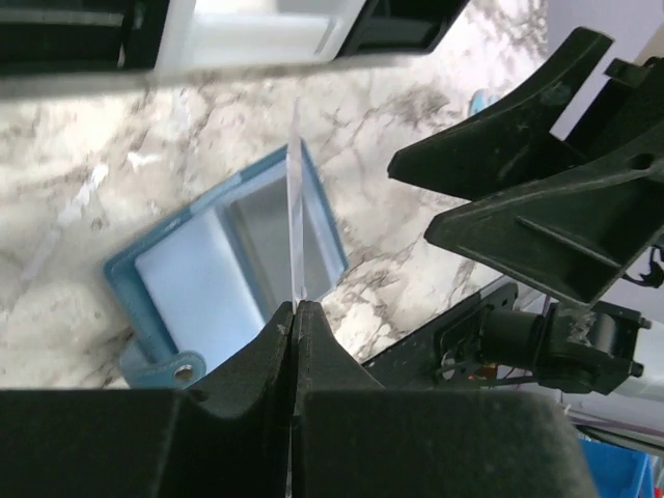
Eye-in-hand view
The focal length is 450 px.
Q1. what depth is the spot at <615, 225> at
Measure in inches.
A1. 7 in.

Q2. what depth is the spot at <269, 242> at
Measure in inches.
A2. 11 in.

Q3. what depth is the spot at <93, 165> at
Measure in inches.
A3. 8 in.

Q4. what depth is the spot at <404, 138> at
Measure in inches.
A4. 15 in.

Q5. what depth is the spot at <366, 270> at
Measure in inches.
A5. 14 in.

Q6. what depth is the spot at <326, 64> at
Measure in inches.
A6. 13 in.

